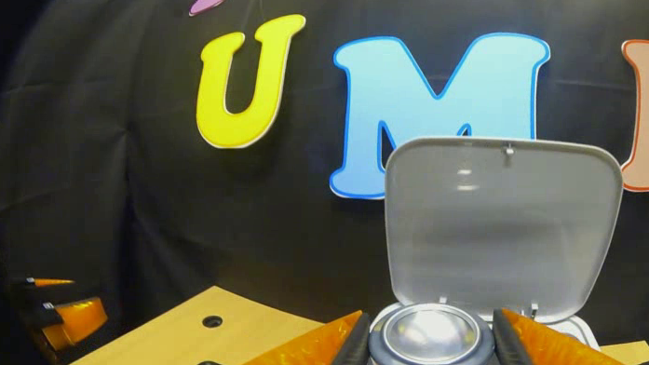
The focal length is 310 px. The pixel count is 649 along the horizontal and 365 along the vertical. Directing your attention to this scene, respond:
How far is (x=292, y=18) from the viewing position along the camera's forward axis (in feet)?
1.727

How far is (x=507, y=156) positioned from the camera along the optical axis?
17.5 centimetres

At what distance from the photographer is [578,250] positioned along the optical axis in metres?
0.161

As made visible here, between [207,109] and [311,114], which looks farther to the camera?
[207,109]

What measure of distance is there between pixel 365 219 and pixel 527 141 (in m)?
0.350

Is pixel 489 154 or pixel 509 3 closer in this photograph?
pixel 489 154

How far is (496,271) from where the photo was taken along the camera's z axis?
20.5 centimetres

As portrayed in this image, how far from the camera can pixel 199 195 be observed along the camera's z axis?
695 millimetres

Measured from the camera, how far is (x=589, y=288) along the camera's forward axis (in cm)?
16.1

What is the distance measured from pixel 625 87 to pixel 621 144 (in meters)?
0.111

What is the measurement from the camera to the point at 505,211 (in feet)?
0.615

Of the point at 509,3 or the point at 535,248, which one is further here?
the point at 509,3

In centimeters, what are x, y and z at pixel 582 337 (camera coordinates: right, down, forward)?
(20.6, 15.9, 15.0)

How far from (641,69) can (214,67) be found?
843 millimetres

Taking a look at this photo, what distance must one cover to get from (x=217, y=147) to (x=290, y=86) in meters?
0.235

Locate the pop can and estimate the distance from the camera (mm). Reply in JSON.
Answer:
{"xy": [428, 362], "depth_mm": 90}

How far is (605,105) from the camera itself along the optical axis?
0.277m

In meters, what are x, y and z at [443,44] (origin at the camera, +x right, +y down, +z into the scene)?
(0.167, -0.250, 0.393)
